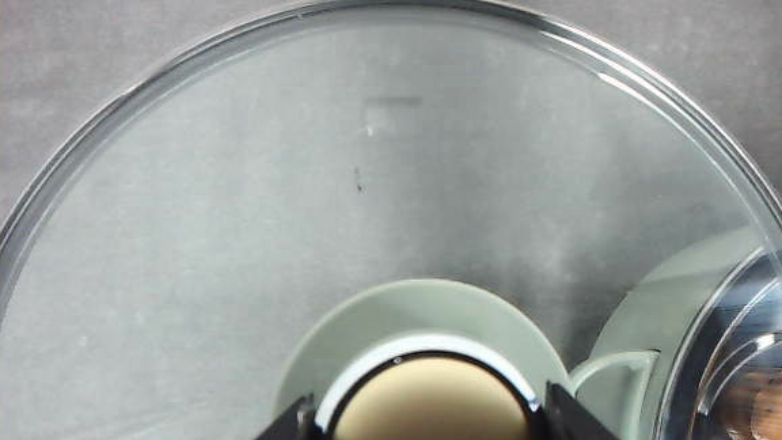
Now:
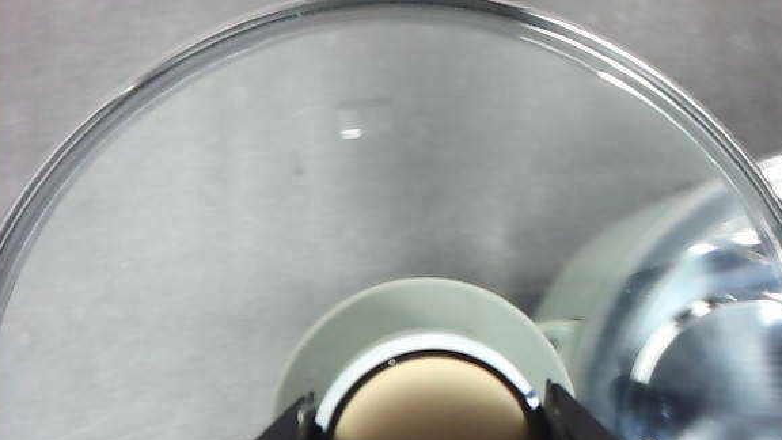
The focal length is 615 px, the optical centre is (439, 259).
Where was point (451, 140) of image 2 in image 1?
[510, 163]
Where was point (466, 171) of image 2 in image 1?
[524, 195]
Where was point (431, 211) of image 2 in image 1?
[488, 232]
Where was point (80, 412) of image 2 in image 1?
[135, 420]
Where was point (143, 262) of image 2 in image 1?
[202, 273]
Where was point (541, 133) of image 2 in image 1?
[600, 159]
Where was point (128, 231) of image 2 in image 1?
[189, 242]
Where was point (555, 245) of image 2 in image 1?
[612, 271]
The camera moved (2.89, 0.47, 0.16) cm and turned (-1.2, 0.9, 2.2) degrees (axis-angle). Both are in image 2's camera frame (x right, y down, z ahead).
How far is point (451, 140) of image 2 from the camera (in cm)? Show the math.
Match in image 1: (510, 163)
Lens distortion: small
Without the rotation = (510, 163) rotated by (1.2, -0.9, -2.2) degrees = (496, 147)
Shift in x = 496 − 451 = 45 px
Pixels from centre = 496 − 439 = 57 px
Depth = (focal length × move right − pixels from centre × move ahead) / shift = (615 × 2.89 − 57 × 0.16) / 45 = (1777.35 − 9.12) / 45 = 1768.23 / 45 = 39.3 cm
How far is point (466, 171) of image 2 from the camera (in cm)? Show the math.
Match in image 1: (524, 195)
Lens distortion: small
Without the rotation = (524, 195) rotated by (1.2, -0.9, -2.2) degrees = (512, 179)
Shift in x = 512 − 466 = 46 px
Pixels from centre = 512 − 439 = 73 px
Depth = (focal length × move right − pixels from centre × move ahead) / shift = (615 × 2.89 − 73 × 0.16) / 46 = (1777.35 − 11.68) / 46 = 1765.67 / 46 = 38.4 cm
